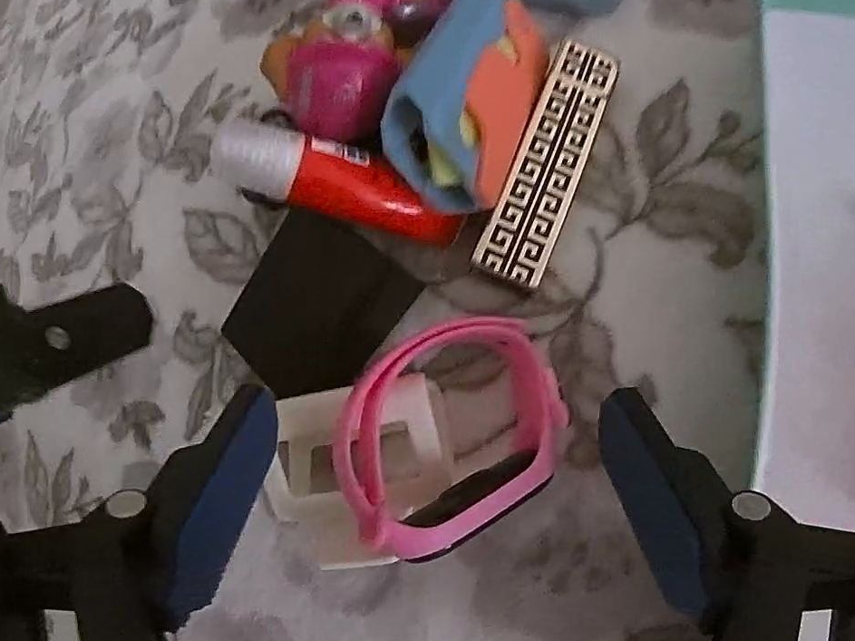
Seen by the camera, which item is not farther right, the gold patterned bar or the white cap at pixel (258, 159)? the white cap
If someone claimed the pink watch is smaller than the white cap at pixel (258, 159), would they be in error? yes
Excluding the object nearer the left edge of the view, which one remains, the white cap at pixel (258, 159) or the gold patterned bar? the gold patterned bar
